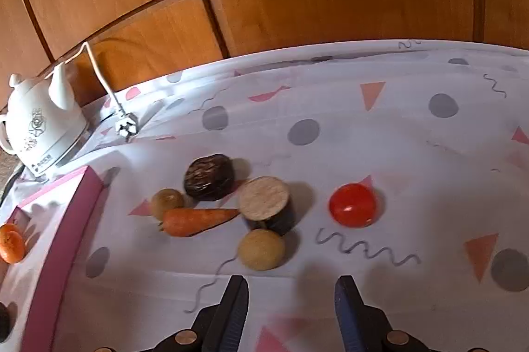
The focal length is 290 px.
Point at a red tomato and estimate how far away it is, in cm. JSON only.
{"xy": [352, 205], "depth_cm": 17.1}
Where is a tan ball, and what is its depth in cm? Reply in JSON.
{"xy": [261, 250], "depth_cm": 16.3}
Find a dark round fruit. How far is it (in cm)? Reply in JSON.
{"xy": [209, 171], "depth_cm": 21.5}
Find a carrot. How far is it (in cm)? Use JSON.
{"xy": [197, 222], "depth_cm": 19.6}
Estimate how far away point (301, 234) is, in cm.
18.6
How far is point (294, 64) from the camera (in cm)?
35.7
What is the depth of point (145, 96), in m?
0.394
